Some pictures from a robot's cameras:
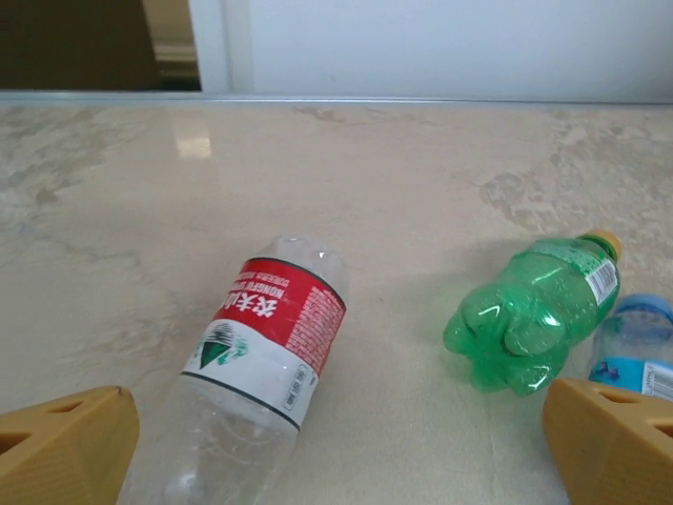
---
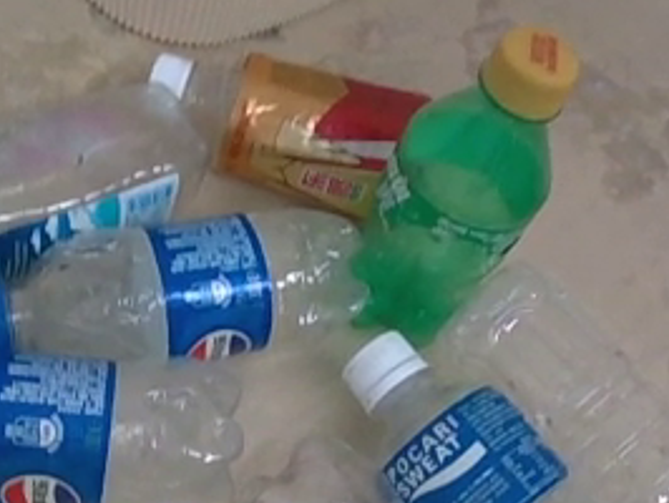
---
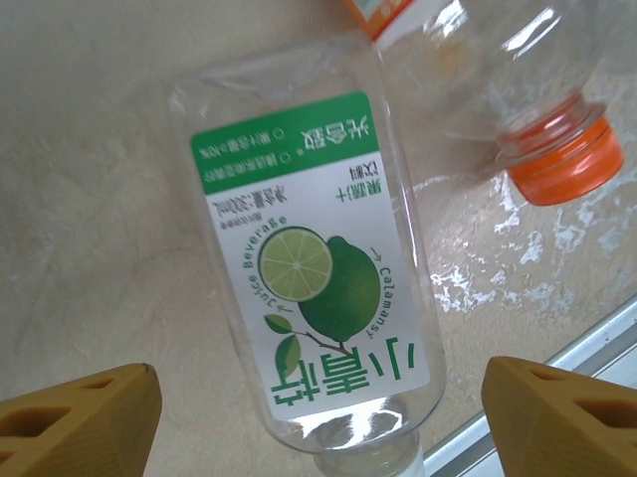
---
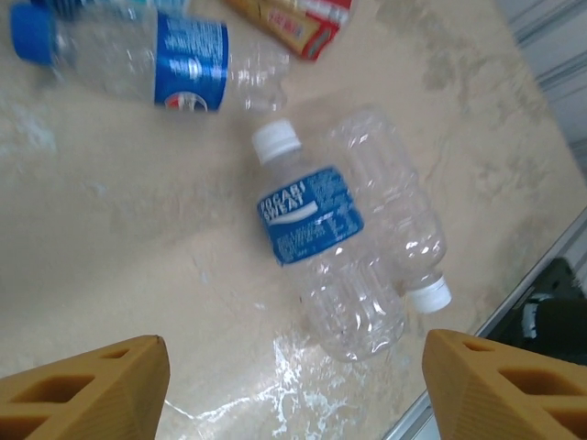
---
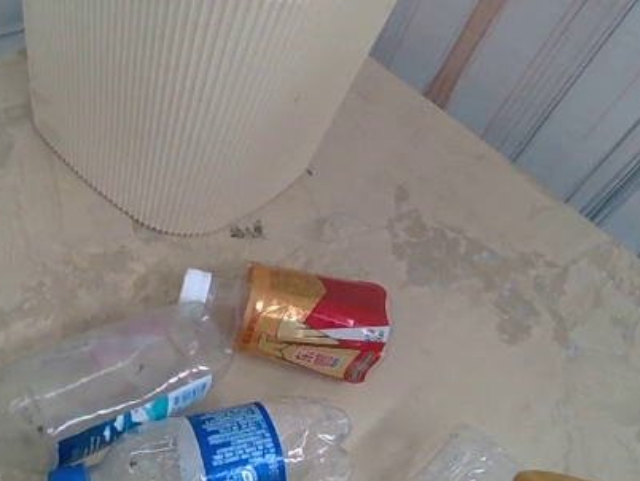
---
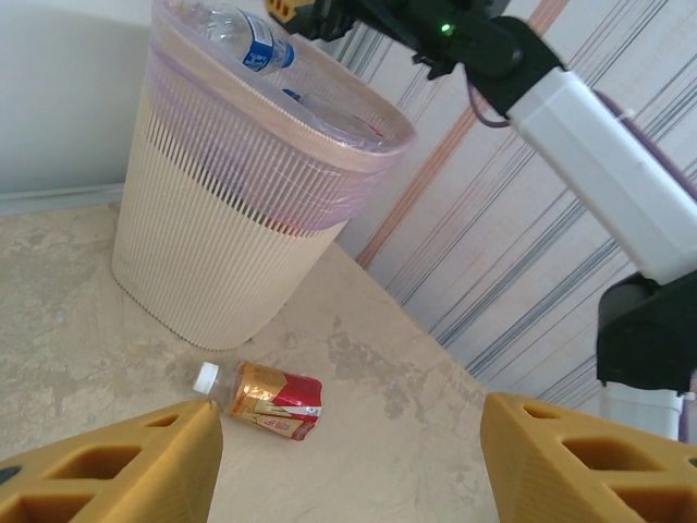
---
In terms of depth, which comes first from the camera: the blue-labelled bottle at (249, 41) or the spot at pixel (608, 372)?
spot at pixel (608, 372)

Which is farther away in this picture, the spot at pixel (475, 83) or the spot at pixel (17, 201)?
spot at pixel (17, 201)

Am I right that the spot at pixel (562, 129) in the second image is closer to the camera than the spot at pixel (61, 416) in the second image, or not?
no

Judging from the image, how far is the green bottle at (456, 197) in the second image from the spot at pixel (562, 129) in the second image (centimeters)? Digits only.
22.5

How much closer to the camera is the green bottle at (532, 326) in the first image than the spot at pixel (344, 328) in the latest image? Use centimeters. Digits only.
44.0

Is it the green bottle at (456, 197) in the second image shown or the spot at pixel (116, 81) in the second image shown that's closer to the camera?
green bottle at (456, 197) in the second image shown

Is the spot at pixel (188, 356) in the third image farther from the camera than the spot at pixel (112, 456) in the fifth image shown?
no

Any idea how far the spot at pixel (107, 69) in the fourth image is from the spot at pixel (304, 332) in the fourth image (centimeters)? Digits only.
21.5

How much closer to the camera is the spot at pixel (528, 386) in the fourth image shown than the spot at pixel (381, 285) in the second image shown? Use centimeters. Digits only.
34.0

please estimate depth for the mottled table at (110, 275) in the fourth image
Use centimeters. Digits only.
21.6

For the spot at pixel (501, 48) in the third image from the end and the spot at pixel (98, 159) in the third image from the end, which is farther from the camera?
spot at pixel (501, 48) in the third image from the end

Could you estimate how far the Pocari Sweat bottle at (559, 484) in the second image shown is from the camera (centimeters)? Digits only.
35.9

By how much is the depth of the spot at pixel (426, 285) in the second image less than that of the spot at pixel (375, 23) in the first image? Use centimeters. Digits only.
8.0

